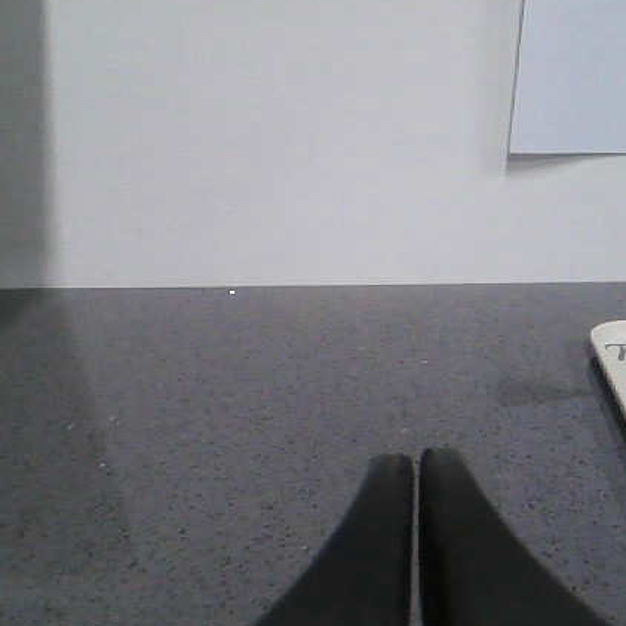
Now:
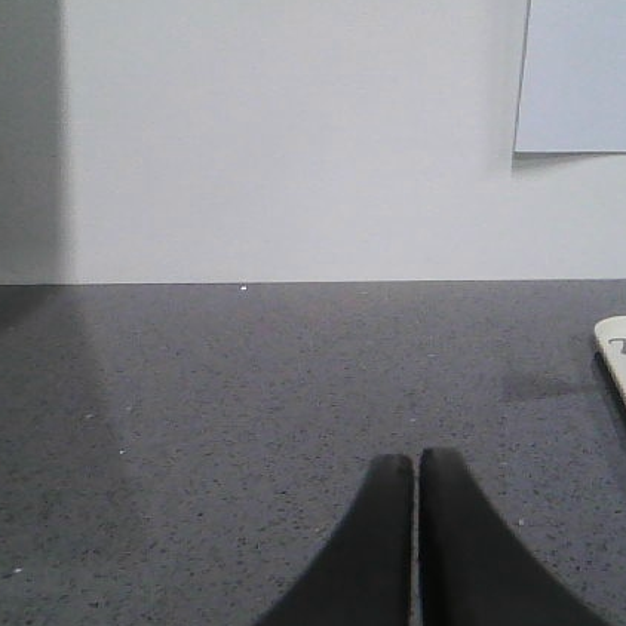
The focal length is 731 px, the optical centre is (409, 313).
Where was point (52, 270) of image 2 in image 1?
[37, 274]
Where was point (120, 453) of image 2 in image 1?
[101, 466]
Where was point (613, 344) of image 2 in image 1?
[609, 350]
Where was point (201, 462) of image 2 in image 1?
[184, 475]
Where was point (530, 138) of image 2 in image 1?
[525, 139]
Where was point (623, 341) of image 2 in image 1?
[620, 347]
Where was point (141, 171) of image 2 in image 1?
[128, 173]
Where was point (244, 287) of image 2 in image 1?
[232, 291]
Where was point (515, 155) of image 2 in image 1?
[510, 156]
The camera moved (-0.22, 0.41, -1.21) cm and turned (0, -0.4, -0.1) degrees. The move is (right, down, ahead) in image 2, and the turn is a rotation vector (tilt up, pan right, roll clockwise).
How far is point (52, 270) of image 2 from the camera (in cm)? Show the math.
Match in image 1: (37, 274)
Lens distortion: small
Without the rotation = (37, 274) rotated by (0, 0.4, 0.1) degrees = (43, 273)
Shift in x = 43 - 52 = -9 px, too small to triangulate
Depth ~ 68.1 cm
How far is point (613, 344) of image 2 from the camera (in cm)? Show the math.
Match in image 1: (609, 350)
Lens distortion: small
Without the rotation = (609, 350) rotated by (0, 0.4, 0.1) degrees = (614, 350)
Shift in y = 350 - 344 = 6 px, too small to triangulate
Depth ~ 53.4 cm
